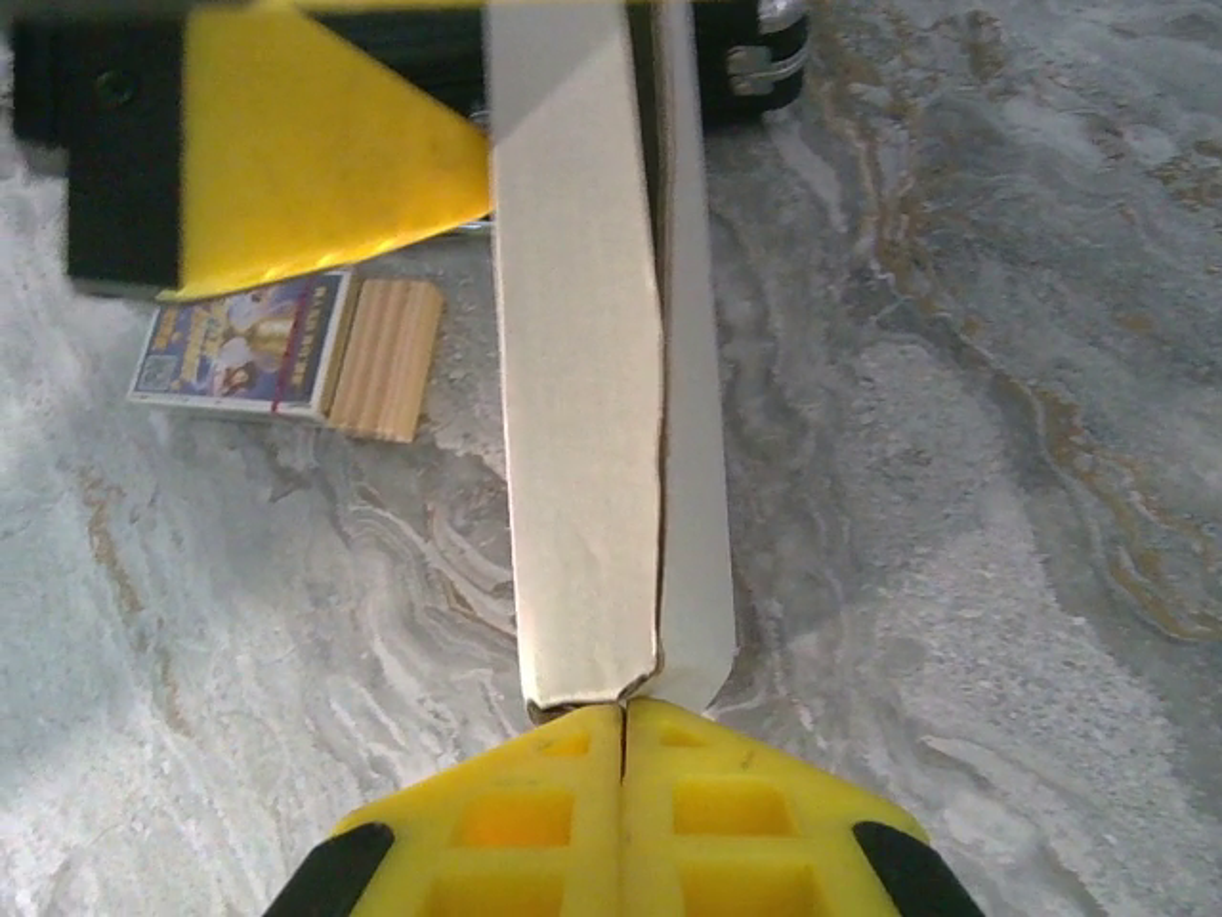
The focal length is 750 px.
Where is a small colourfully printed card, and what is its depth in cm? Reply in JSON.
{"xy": [239, 344], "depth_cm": 28.7}
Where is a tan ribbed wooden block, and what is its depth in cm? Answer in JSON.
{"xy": [388, 358], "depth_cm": 27.5}
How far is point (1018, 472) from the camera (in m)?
0.231
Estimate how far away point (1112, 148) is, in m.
0.251
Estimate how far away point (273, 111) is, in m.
0.130
